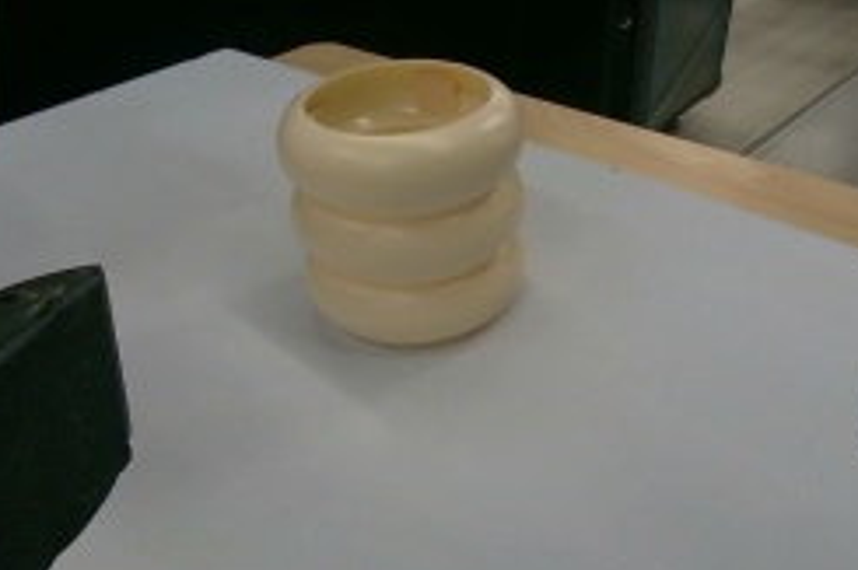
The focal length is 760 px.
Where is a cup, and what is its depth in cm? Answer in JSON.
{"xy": [404, 201], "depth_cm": 28.7}
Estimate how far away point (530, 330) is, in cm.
34.1
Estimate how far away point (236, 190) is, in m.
0.46
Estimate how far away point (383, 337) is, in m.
0.33
